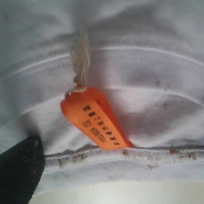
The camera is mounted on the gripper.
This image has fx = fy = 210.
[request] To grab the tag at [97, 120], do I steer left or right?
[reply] left
